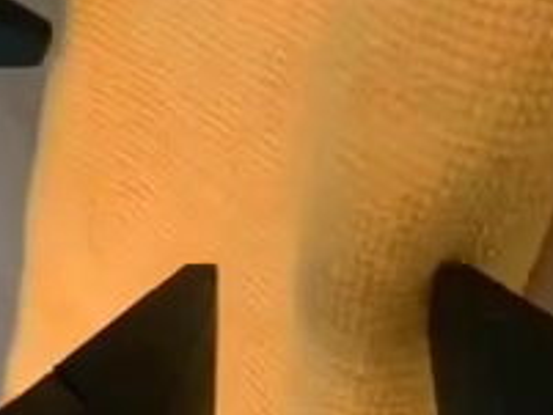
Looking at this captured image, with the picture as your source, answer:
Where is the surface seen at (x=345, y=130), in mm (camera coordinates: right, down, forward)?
(8, -10, 111)

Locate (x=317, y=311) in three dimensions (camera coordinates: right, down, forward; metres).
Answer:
(0.005, 0.014, 0.119)

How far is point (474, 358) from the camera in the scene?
9.1 cm

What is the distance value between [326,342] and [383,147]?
29 millimetres

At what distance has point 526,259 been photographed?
4.28 inches

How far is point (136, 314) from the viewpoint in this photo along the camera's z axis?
0.088 metres

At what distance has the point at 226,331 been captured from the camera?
14.1cm

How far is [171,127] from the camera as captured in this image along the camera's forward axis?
0.480ft

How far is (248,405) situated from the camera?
5.44 inches

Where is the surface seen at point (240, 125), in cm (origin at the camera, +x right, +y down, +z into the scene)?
(-0.5, -1.2, 13.3)

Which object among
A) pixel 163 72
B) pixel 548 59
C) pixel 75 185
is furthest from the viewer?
pixel 75 185

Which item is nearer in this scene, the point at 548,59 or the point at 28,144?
the point at 548,59

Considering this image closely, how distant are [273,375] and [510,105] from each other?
5.7 cm

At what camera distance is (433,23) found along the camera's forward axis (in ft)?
0.323

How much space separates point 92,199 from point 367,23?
0.078 meters

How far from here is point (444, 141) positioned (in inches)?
3.99

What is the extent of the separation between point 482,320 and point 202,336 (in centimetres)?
2.8

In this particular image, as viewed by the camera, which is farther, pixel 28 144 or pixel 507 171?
pixel 28 144

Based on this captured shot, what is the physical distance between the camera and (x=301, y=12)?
119 millimetres

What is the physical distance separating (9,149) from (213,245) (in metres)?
0.104

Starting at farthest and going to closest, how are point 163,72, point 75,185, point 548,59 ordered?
point 75,185 > point 163,72 > point 548,59
